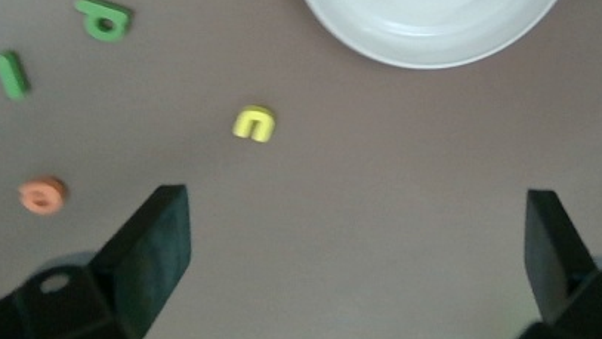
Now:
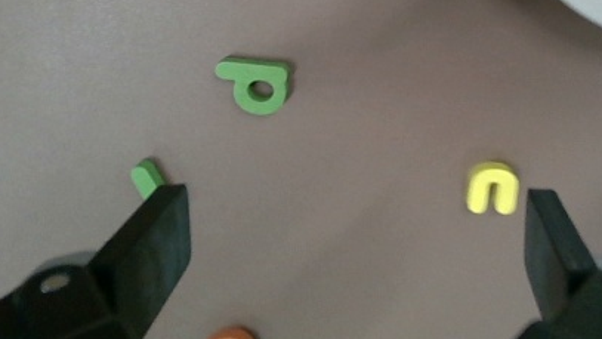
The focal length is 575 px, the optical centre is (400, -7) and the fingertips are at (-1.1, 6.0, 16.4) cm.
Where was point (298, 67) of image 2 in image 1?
[136, 15]
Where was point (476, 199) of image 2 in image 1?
[241, 128]
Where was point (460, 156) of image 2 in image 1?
[238, 98]
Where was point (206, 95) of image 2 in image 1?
[63, 18]
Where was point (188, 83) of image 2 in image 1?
[51, 7]
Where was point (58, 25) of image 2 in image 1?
out of view
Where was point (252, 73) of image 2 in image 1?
[102, 12]
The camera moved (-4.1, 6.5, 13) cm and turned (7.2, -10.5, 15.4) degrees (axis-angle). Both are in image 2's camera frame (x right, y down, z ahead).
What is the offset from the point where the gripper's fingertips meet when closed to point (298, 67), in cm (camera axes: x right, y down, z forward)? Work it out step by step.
In image 1: (136, 15)
Lens distortion: small
Without the rotation = (136, 15) rotated by (-7.2, 10.5, -15.4) degrees = (274, 137)
Disparity in y = 137 - 67 = 70 px
Pixels from centre = 137 - (-7) = 144 px
Depth = (focal length × move down - pixels from centre × move ahead) / disparity = (575 × 6.5 - 144 × 13) / 70 = (3737.5 - 1872) / 70 = 1865.5 / 70 = 26.6 cm
Right of the camera = (x - centre x) × depth / focal length = (298 - 400) × 26.6 / 575 = -4.7 cm
Down from the camera = (y - centre y) × depth / focal length = (67 - (-7)) × 26.6 / 575 = 3.4 cm
From the fingertips = (right, down, depth) - fingertips = (-4.7, 3.4, 26.6) - (-1.1, 6.0, 16.4) = (-3.6, -2.6, 10.2) cm
Would the fingertips close on that exact spot? no
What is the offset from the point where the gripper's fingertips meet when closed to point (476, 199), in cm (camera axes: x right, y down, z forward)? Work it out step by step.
In image 1: (241, 128)
Lens distortion: small
Without the rotation = (241, 128) rotated by (-7.2, 10.5, -15.4) degrees = (396, 226)
Disparity in x = 396 - 476 = -80 px
Pixels from centre = 396 - 400 = -4 px
Depth = (focal length × move right - pixels from centre × move ahead) / disparity = (575 × (-4.1) - (-4) × 13) / (-80) = (-2357.5 - (-52)) / (-80) = -2305.5 / (-80) = 28.8 cm
Right of the camera = (x - centre x) × depth / focal length = (476 - 400) × 28.8 / 575 = 3.8 cm
Down from the camera = (y - centre y) × depth / focal length = (199 - (-7)) × 28.8 / 575 = 10.3 cm
From the fingertips = (right, down, depth) - fingertips = (3.8, 10.3, 28.8) - (-1.1, 6.0, 16.4) = (4.9, 4.3, 12.4) cm
Would the fingertips close on that exact spot? no
